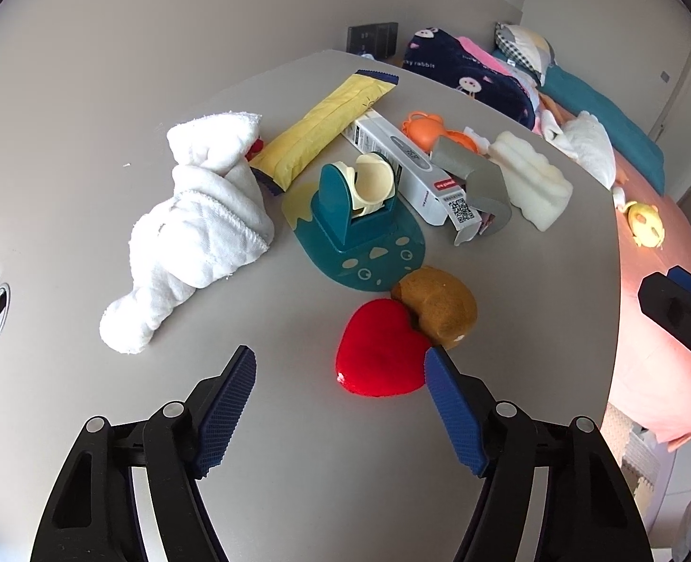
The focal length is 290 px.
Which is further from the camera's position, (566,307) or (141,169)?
(141,169)

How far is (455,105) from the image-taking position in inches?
11.92

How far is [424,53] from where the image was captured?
45.1cm

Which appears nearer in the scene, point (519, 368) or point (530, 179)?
point (519, 368)

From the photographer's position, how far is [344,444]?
12.6cm

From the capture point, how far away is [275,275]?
0.167m

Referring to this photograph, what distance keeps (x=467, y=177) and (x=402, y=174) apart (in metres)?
0.047

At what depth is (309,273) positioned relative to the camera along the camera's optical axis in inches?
6.70

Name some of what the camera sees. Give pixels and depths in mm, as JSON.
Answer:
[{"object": "yellow wrapper", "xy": [322, 124], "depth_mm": 196}, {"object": "teal tape dispenser", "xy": [360, 219], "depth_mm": 170}, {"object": "white box", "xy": [412, 172], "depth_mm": 184}, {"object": "white towel", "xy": [198, 229], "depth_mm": 126}, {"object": "red heart", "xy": [381, 357], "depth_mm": 126}, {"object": "table", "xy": [293, 480], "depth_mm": 114}]

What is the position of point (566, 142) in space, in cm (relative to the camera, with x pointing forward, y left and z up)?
(71.1, -76.5, 48.2)

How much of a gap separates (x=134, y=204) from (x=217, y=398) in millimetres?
201

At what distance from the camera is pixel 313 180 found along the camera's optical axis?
207 mm

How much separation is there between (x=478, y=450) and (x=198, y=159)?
17.9cm

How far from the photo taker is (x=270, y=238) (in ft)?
0.543

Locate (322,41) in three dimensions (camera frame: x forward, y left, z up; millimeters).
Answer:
(357, 36, 391)

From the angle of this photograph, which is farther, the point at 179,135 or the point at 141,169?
the point at 141,169

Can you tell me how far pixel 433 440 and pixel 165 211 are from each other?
0.177m

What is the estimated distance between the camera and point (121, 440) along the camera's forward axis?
59mm
